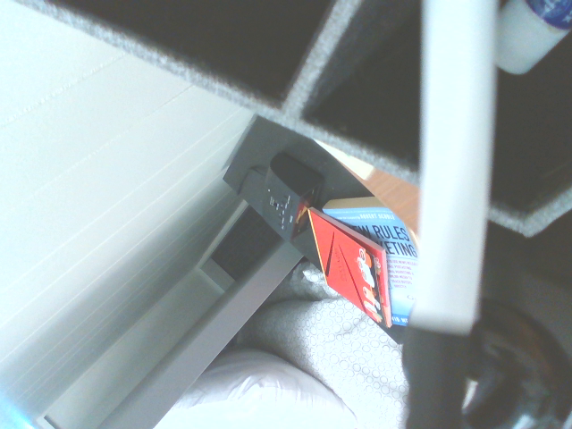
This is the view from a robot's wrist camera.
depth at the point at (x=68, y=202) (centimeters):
43.0
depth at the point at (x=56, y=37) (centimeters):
25.5
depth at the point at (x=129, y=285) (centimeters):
105.3
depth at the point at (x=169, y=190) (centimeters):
69.6
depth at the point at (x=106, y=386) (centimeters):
177.2
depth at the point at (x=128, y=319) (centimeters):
156.2
